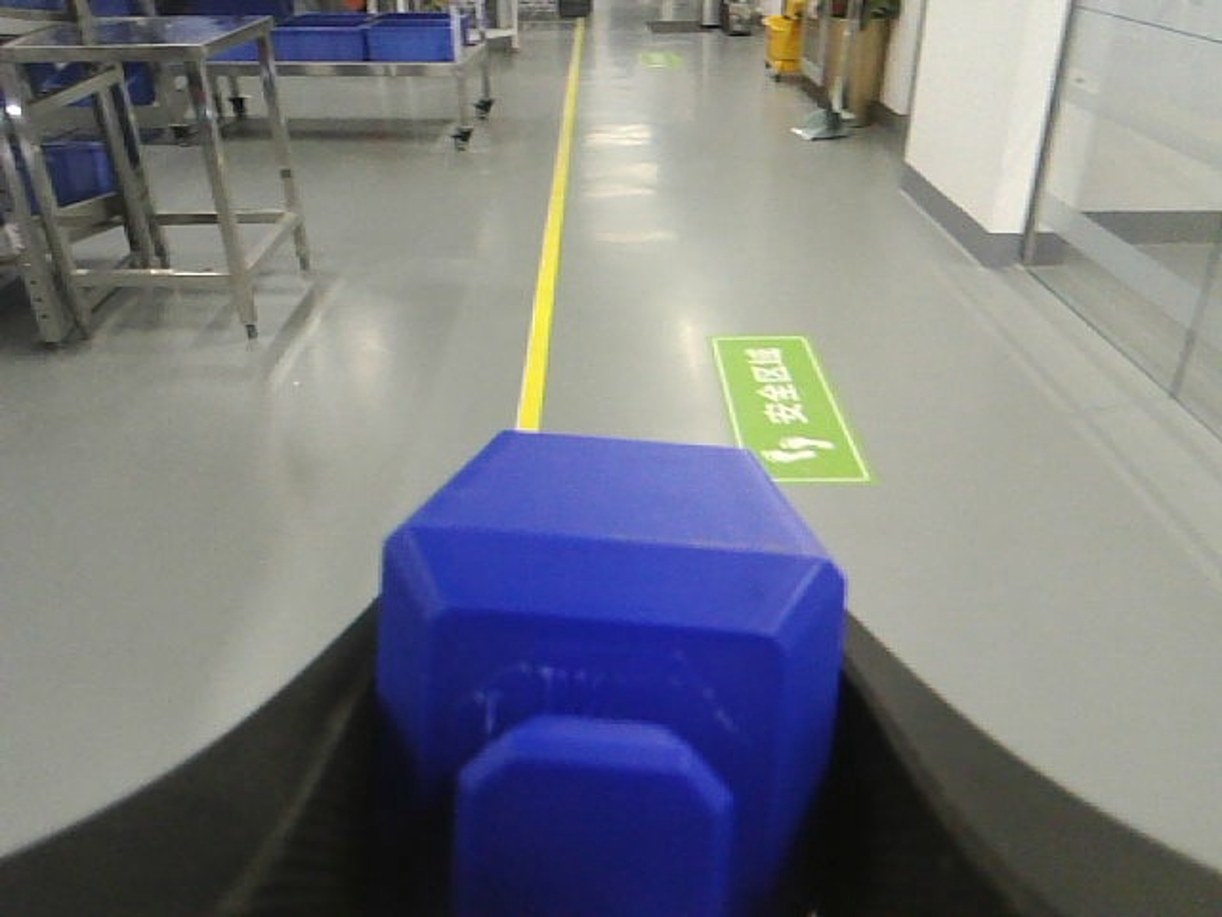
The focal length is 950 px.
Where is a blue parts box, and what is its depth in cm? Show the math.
Pixel: (579, 577)
Opposite edges: (378, 650), (834, 690)
Apparent size = sqrt((834 - 378)^2 + (690 - 650)^2) = 458 px
True size: about 4.4 cm
Distance from the camera = focal length * true size / apparent size = 950 * 4.4 / 458 = 9.1 cm
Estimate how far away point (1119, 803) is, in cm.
131.6
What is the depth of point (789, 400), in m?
2.354
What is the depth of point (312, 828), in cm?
7.4
